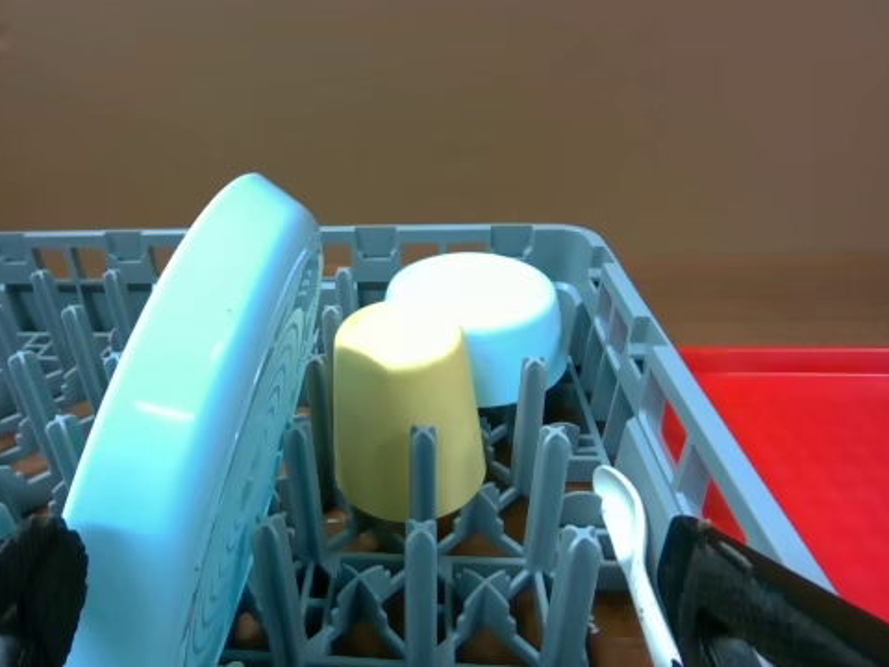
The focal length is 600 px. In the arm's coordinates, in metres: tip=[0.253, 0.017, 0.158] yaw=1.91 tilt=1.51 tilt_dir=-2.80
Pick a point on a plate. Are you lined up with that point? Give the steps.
Plate: at (206, 427)
Going straight down, the gripper lands: below the image
Error right in the image ~ -0.029 m
Error up in the image ~ 0.021 m
Image right, in the arm's axes = (cos(yaw), sin(yaw)) = (cos(1.91), sin(1.91)) = (-0.333, 0.943)
Image up, in the arm's axes = (-sin(yaw), cos(yaw)) = (-0.943, -0.333)
Move = error right * image right + error up * image up = -0.029 * (-0.333, 0.943) + 0.021 * (-0.943, -0.333) = (-0.010, -0.034) m
New position = tip + move = (0.253, 0.017) + (-0.010, -0.034) = (0.243, -0.017) m
Distance to move = sqrt((-0.010)**2 + (-0.034)**2) = 0.035 m
Lined up (within 0.02 m)? 0.035 >= 0.02, so no
